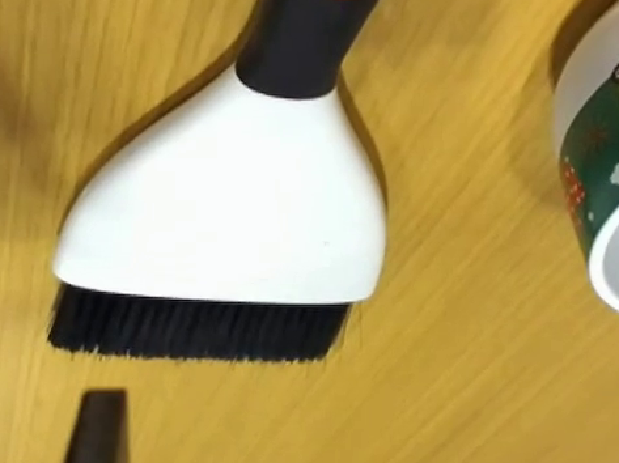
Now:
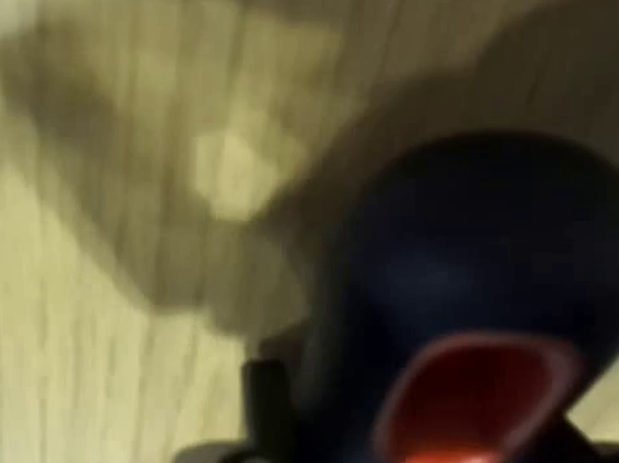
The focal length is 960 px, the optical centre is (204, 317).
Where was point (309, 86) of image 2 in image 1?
out of view
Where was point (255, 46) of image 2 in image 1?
out of view
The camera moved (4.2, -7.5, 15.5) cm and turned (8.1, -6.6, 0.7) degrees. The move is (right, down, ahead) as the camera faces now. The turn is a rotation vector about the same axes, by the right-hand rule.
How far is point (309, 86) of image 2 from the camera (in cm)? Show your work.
Match in image 1: out of view, so can't triangulate
Depth by eye ≈ 12.5 cm
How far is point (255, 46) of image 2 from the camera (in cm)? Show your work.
Match in image 1: out of view, so can't triangulate
Depth by eye ≈ 12.0 cm
